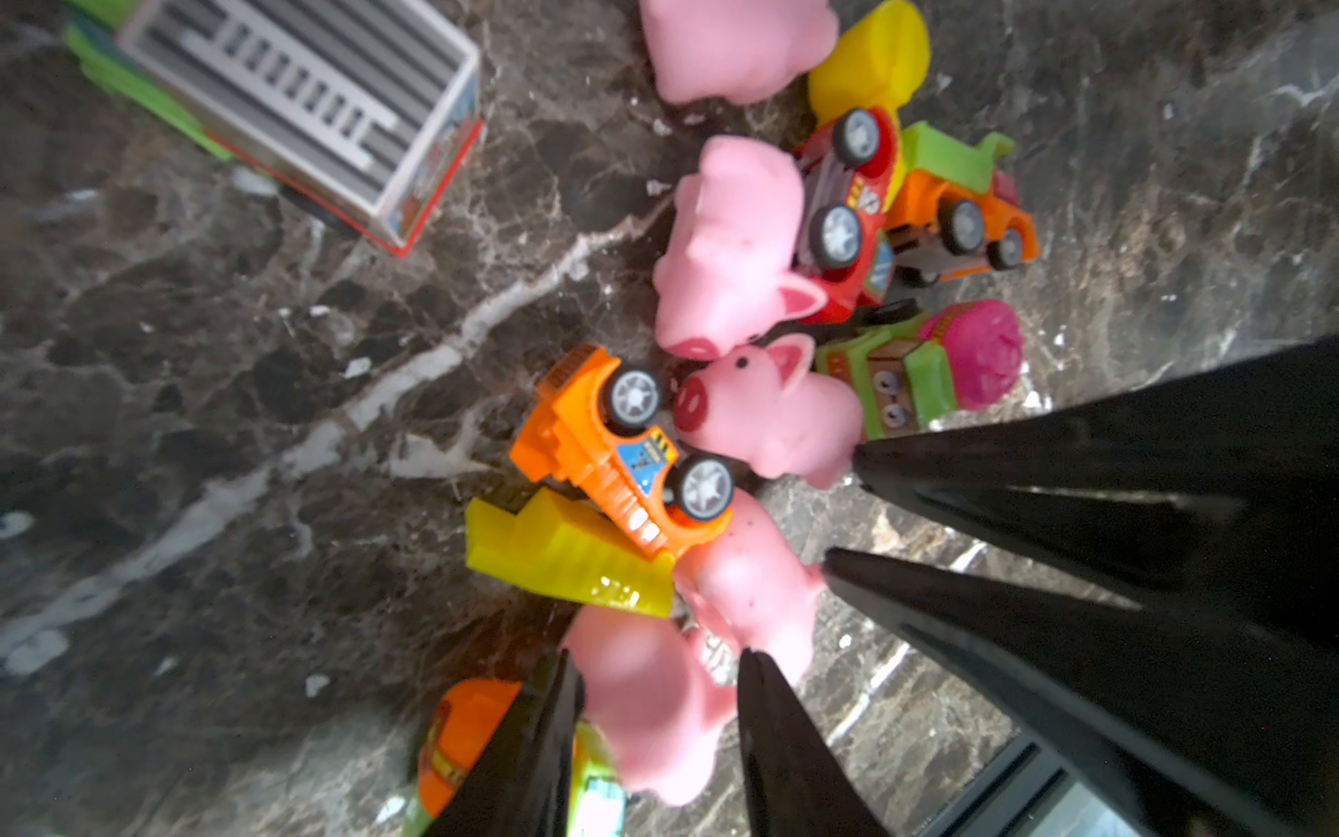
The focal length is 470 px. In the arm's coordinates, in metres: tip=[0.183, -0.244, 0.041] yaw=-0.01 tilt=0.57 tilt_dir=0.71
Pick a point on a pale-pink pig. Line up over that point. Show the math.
Pale-pink pig: at (746, 585)
Going straight down, the gripper lands at: (647, 657)
Gap right in the picture: about 0.023 m
Gap up in the picture: about 0.012 m
Picture right, in the arm's axes = (cos(yaw), sin(yaw)) = (cos(-0.01), sin(-0.01)) = (1.000, -0.010)
Picture up, in the arm's axes = (-sin(yaw), cos(yaw)) = (0.010, 1.000)
Move = gap right * picture right + gap up * picture up = 0.023 * (1.000, -0.010) + 0.012 * (0.010, 1.000) = (0.023, 0.012) m
Target = tip + move = (0.183, -0.244) + (0.023, 0.012) = (0.206, -0.232) m
Distance to move = sqrt(0.023^2 + 0.012^2) = 0.026 m
Lined up already (within 0.02 m)? 0.026 >= 0.02, so no
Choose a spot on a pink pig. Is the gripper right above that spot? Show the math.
Pink pig: at (727, 283)
Going straight down, the gripper lands at: (647, 657)
Gap right in the picture: about 0.015 m
Gap up in the picture: about 0.073 m
Picture right, in the arm's axes = (cos(yaw), sin(yaw)) = (cos(-0.01), sin(-0.01)) = (1.000, -0.010)
Picture up, in the arm's axes = (-sin(yaw), cos(yaw)) = (0.010, 1.000)
Move = gap right * picture right + gap up * picture up = 0.015 * (1.000, -0.010) + 0.073 * (0.010, 1.000) = (0.016, 0.073) m
Target = tip + move = (0.183, -0.244) + (0.016, 0.073) = (0.199, -0.171) m
Distance to move = sqrt(0.016^2 + 0.073^2) = 0.075 m
Lined up (within 0.02 m)? 0.075 >= 0.02, so no
